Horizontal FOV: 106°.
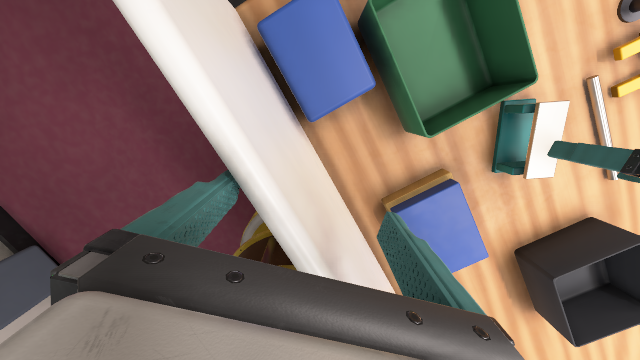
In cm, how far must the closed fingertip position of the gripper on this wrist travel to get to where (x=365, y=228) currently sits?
37.8

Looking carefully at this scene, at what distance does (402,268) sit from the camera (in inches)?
5.49

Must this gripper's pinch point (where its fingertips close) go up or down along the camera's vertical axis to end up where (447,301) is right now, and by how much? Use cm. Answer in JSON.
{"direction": "down", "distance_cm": 3.0}

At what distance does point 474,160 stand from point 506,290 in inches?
13.72

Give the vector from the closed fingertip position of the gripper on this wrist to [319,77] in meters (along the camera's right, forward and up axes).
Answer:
(0.005, 0.179, 0.173)

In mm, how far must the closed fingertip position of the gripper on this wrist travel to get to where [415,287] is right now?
89

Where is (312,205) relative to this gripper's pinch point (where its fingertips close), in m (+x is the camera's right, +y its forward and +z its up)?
(-0.001, 0.025, -0.002)

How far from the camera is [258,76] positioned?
28.3 cm

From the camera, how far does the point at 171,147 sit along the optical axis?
1.20m

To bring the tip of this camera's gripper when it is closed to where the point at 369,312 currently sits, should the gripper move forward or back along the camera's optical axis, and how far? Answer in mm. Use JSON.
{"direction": "back", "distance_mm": 120}

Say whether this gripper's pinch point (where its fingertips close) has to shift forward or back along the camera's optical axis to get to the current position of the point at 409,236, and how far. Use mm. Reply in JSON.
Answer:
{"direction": "back", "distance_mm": 35}

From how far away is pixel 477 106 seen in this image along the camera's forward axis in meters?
0.39

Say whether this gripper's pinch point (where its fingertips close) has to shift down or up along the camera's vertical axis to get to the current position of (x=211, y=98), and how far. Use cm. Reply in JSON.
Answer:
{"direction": "up", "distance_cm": 6.3}

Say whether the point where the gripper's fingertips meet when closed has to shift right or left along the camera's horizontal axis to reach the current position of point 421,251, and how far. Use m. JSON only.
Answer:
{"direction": "right", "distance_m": 0.062}

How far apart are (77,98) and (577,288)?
1.94 m

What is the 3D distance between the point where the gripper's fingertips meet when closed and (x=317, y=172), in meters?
0.17

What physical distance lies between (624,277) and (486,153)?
0.42m

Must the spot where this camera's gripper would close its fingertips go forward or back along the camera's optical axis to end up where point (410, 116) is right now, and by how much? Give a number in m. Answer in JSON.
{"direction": "forward", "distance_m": 0.214}

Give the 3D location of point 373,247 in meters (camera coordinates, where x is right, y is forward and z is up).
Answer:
(0.121, 0.550, -0.153)

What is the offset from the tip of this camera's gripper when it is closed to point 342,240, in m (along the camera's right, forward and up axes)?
(0.030, 0.077, -0.045)
